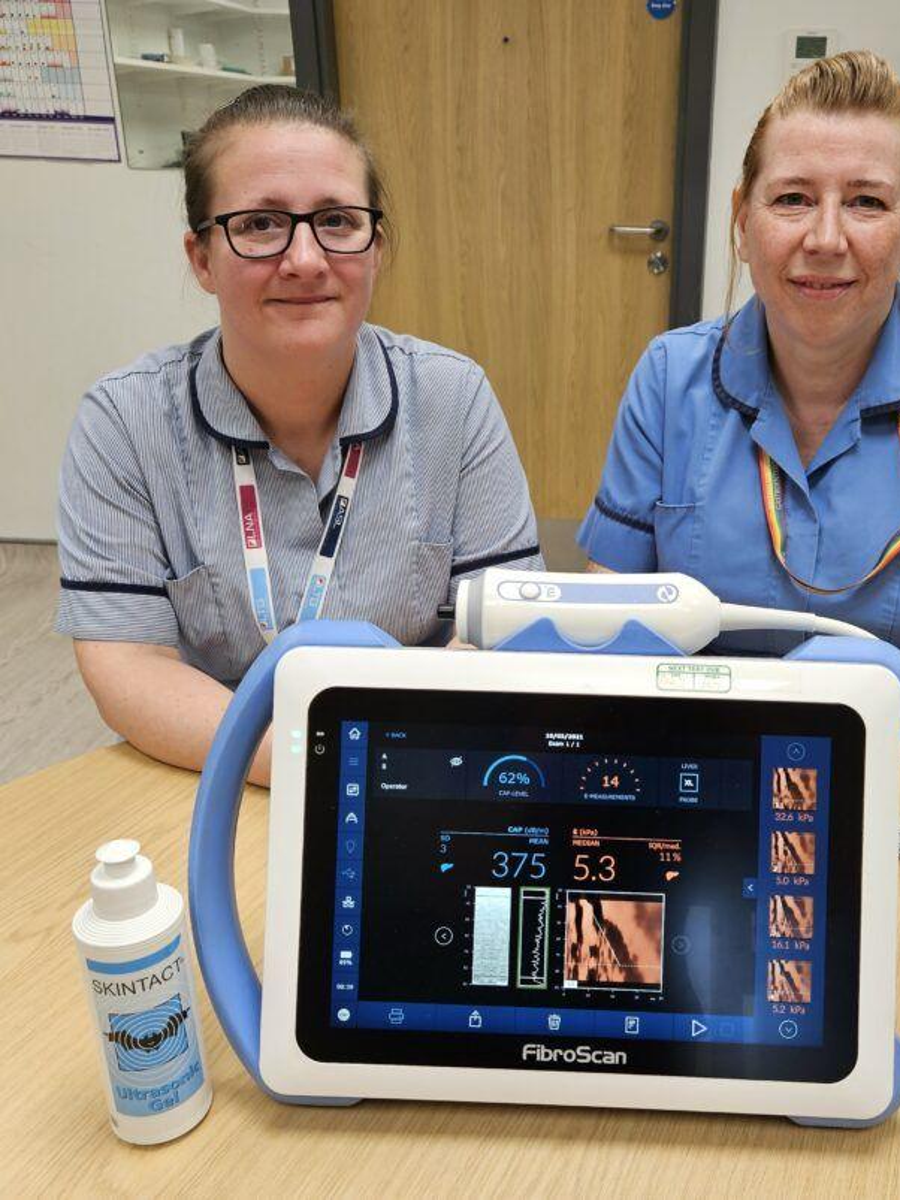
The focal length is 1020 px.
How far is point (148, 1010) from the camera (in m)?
0.573
